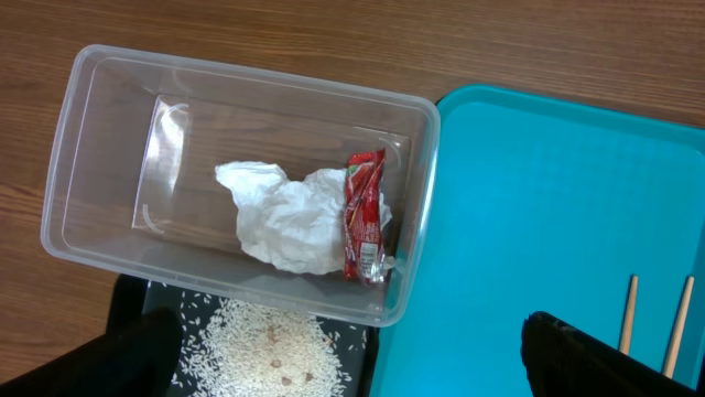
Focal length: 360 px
<question>How far back from the lens is the point at <32, 220> (centimetres)? No need to be exact.</question>
<answer>Somewhere near 41 cm.</answer>
<question>So how far away from us is the point at <66, 339> in this picture (centimetres)? No need to be exact.</question>
<answer>Around 40 cm.</answer>
<question>From this vantage point, how far off is the point at <452, 200> (centimetres)? No need to be exact.</question>
<answer>38 cm, roughly.</answer>
<question>From where this photo was taken, how far away is the point at <79, 18> (centimetres)? No need to be exact.</question>
<answer>It's roughly 41 cm from the lens.</answer>
<question>For this image, determine the depth of the point at <415, 333>. I need it in centimetres. No need to be exact.</question>
<answer>I'd say 37 cm.</answer>
